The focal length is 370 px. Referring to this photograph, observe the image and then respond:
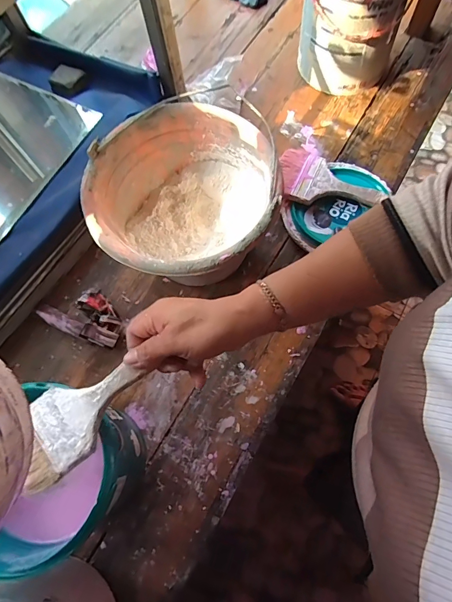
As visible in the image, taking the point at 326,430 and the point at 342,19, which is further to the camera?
the point at 326,430

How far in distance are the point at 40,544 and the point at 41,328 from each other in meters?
0.290

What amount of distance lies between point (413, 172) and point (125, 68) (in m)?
1.191

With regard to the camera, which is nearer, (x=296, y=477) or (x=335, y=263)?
(x=335, y=263)

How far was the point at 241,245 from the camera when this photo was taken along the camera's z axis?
0.423m

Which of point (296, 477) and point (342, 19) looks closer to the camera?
point (342, 19)

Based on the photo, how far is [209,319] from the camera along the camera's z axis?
32.7cm

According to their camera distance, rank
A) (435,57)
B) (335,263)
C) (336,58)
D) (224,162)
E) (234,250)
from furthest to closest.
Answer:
(435,57) > (336,58) > (224,162) > (234,250) > (335,263)

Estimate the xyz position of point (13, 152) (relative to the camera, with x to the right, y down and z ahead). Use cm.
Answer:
(-51.6, -36.2, 93.9)

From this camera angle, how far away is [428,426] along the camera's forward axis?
0.233m

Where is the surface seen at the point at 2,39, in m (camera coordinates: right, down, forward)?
(-0.409, -0.482, 0.711)

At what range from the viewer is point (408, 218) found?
0.308 m

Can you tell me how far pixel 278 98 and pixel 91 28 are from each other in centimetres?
40.1

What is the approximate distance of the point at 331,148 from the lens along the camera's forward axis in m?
0.647

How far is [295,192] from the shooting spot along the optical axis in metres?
0.563

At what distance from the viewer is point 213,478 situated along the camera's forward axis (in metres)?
0.486

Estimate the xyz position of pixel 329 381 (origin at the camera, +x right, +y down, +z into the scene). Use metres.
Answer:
(0.335, 0.259, 1.159)

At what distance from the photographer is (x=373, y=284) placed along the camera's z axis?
321 millimetres

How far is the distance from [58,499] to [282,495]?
2.686ft

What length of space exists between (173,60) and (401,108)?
41.6 cm

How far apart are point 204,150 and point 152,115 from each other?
0.084 m

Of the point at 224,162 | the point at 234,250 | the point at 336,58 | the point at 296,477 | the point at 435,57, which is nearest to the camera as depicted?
the point at 234,250

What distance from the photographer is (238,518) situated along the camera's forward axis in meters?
1.033
